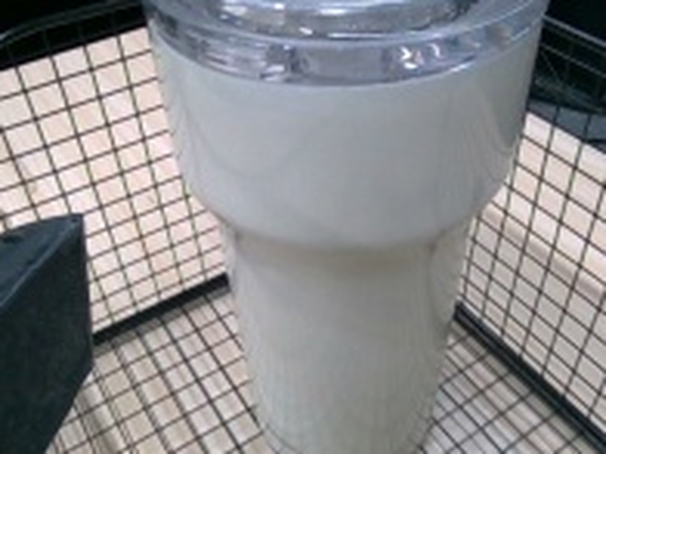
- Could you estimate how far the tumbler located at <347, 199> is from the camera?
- Approximately 15.2cm.
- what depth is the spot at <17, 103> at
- I'd estimate 50.3cm.
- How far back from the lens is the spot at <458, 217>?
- The camera is 16.9cm from the spot at <458, 217>.
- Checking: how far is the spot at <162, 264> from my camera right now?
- The depth is 37.4cm.
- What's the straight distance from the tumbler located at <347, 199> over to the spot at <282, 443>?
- Just about 14.7cm.
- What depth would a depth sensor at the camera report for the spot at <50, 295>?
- About 8.3cm from the camera.
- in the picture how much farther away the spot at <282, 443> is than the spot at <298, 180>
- The gap is 11.6cm.
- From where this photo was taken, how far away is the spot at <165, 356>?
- Roughly 32.6cm.
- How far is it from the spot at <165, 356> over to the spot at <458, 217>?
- Roughly 20.0cm in a straight line.
